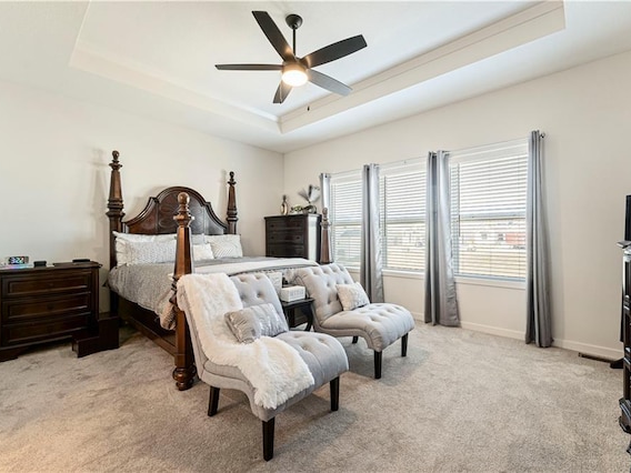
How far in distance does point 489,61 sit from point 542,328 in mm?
2716

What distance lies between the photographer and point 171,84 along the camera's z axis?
12.8ft

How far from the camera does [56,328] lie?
333 centimetres

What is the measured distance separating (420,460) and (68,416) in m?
2.20

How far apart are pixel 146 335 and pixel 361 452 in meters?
2.87

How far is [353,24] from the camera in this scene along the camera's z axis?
111 inches

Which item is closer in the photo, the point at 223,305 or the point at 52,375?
the point at 223,305

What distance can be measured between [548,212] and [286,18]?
10.5 ft

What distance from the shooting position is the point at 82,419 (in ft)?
6.85

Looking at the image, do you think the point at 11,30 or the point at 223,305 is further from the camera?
the point at 11,30

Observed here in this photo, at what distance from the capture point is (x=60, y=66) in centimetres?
319

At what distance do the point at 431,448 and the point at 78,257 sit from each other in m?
4.31

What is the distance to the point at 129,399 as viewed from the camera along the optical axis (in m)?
2.33

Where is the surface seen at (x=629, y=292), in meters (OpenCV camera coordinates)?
(1.56, 0.28, 1.49)

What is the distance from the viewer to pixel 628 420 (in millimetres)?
1621

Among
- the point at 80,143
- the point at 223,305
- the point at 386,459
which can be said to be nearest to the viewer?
the point at 386,459

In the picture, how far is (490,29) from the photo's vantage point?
110 inches

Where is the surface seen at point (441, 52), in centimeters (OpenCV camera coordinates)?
(129, -188, 315)

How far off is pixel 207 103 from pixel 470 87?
326 cm

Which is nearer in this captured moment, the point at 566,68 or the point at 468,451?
the point at 468,451

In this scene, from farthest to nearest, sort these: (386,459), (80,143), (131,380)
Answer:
(80,143) → (131,380) → (386,459)

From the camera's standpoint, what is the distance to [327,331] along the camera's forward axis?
2746 mm

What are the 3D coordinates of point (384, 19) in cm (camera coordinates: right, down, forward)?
(62, -191, 274)
